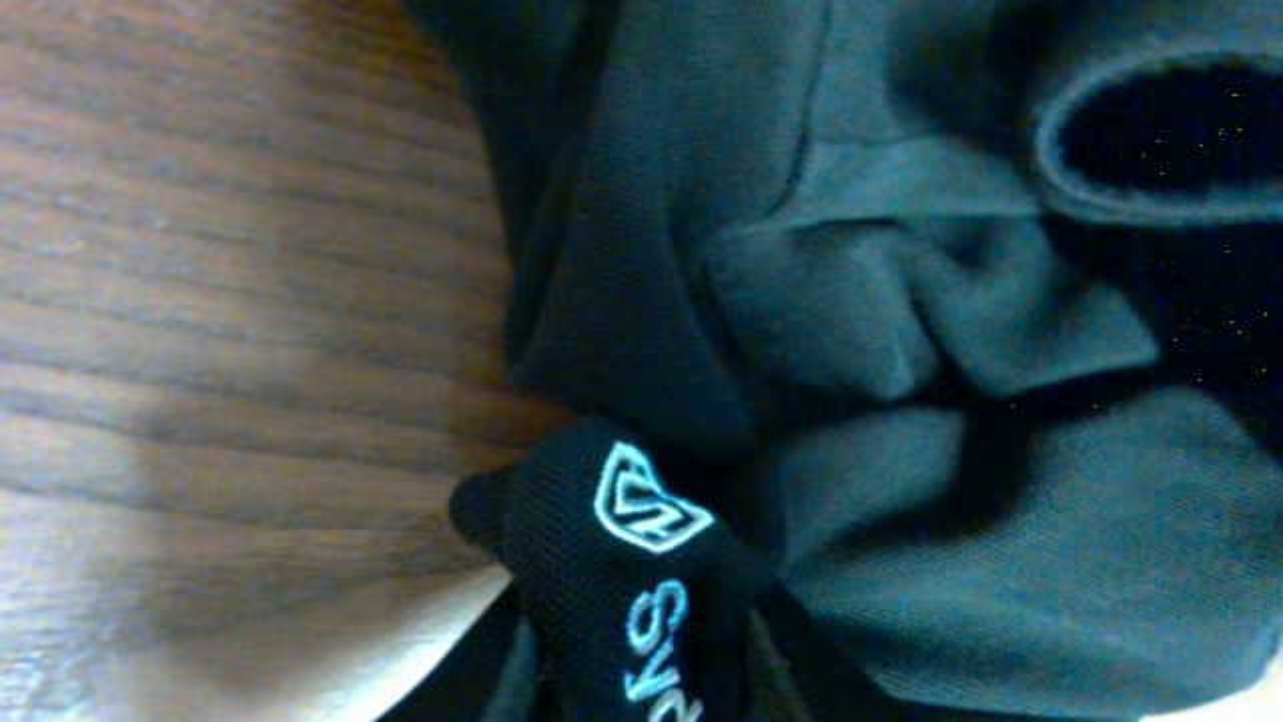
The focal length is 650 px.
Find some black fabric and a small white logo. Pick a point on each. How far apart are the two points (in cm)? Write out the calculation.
Black fabric: pixel (911, 311), depth ≈ 10.0 cm
Small white logo: pixel (648, 518), depth ≈ 7.9 cm
Gap across the image ≈ 4.8 cm
Depth gap = 10.0 − 7.9 = 2.1 cm
Total distance = √(gap across the image² + depth gap²) = √(4.8² + 2.1²) = 5.2 cm
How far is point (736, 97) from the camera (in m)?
0.081
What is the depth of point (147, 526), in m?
0.088
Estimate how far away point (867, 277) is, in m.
0.096
